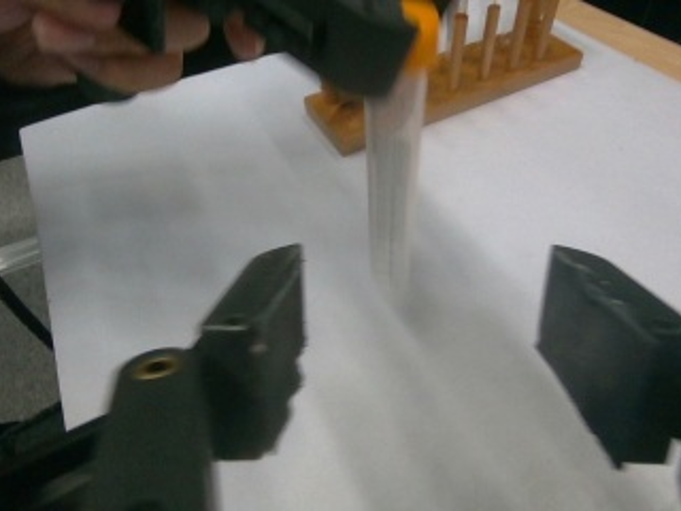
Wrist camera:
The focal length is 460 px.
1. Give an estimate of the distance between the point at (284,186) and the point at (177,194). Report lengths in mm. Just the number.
74
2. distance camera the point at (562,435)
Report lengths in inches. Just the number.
8.0
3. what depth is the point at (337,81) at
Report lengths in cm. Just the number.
10.7
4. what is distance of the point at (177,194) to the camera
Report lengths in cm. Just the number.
33.2
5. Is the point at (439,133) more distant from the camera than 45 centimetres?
no
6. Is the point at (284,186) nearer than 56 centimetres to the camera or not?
yes
